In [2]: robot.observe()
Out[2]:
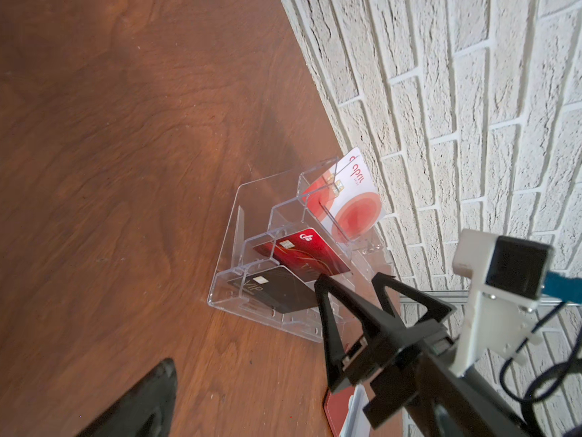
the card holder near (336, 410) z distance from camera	32.2 centimetres
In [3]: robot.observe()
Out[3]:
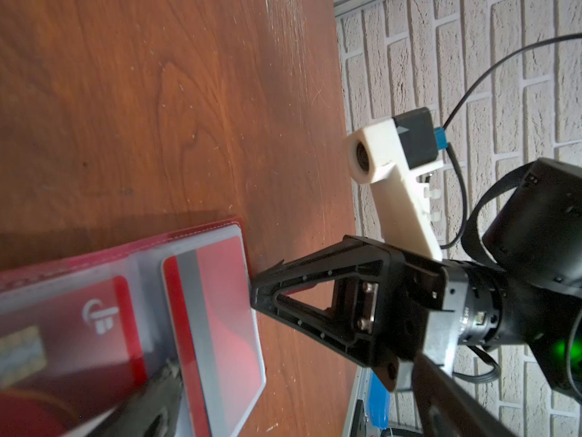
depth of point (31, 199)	7.6 centimetres
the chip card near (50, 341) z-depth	6.8 centimetres
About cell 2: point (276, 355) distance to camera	24.5 centimetres
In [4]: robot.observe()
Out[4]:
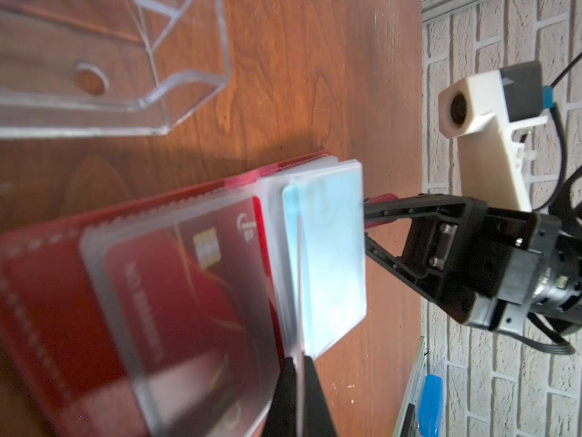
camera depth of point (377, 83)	27.2 centimetres
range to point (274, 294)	10.3 centimetres
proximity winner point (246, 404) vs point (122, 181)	Point (122, 181)
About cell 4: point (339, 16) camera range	18.9 centimetres
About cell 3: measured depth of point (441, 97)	52.0 centimetres
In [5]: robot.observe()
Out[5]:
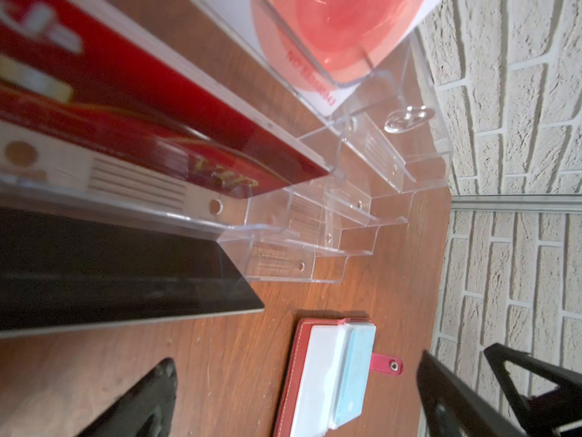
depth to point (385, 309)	36.1 centimetres
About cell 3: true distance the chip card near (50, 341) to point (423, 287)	15.3 centimetres
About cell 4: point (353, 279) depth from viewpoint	14.0 centimetres
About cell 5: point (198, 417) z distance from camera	14.2 centimetres
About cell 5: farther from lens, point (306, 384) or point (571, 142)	Point (571, 142)
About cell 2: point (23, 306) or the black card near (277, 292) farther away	The black card near (277, 292)
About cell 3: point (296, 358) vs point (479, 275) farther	Point (296, 358)
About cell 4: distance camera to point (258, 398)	9.7 centimetres
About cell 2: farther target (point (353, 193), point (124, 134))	Point (353, 193)
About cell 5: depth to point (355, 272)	28.0 centimetres
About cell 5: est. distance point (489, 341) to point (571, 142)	44.6 centimetres
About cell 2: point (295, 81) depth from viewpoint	37.2 centimetres
